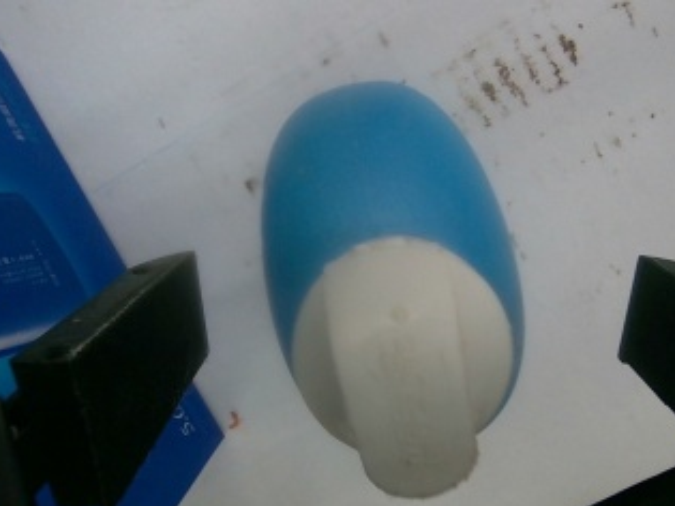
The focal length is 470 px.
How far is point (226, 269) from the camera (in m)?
0.258
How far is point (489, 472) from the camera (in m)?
0.271
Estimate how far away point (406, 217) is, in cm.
7.8
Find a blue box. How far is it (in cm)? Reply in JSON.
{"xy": [13, 254], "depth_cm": 18.7}
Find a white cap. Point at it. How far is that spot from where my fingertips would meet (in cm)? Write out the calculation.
Where the fingertips would meet: pixel (406, 288), depth ≈ 11.4 cm
White cap: pixel (401, 333), depth ≈ 6.1 cm
Ahead = object depth - fingertip depth = 6.1 - 11.4 = -5.3 cm
Right of the fingertips ≈ -0.5 cm
Down from the fingertips ≈ 0.2 cm
Total distance = √(ahead² + right² + down²) = √((-5.3)² + (-0.5)² + 0.2²) = 5.3 cm
